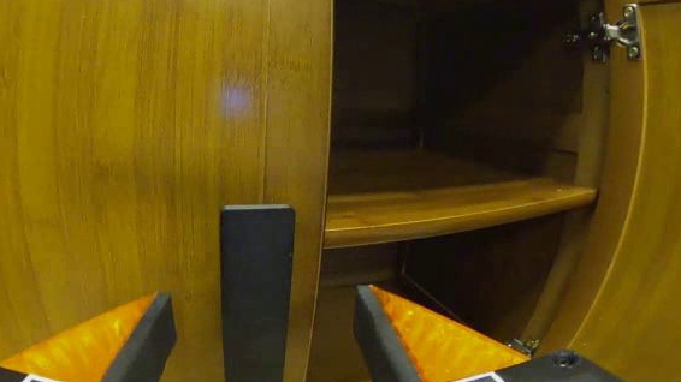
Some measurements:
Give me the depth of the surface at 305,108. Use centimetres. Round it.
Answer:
roughly 18 centimetres
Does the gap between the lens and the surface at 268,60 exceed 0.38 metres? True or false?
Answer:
false
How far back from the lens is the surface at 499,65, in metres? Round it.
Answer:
roughly 0.40 metres
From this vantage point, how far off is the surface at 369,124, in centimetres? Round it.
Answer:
roughly 56 centimetres
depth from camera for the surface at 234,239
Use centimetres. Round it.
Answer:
roughly 18 centimetres
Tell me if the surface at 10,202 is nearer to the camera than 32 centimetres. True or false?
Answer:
true
